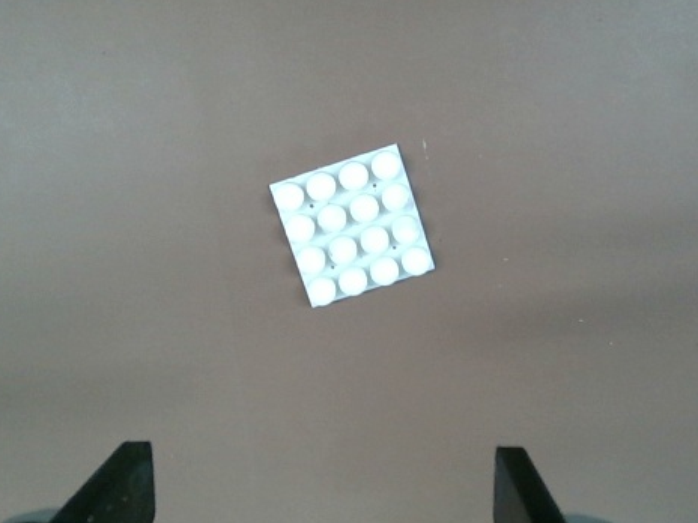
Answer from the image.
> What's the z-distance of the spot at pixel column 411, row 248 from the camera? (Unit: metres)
The camera is 0.56 m from the spot at pixel column 411, row 248.
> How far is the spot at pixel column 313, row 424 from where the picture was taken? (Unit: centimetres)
Around 61 cm.
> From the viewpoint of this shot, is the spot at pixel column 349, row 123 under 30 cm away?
No
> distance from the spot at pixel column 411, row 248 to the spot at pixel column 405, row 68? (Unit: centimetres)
They're about 17 cm apart.
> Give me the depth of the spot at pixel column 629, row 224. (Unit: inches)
That's 22 in.
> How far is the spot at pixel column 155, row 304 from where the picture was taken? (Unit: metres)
Depth: 0.59 m.
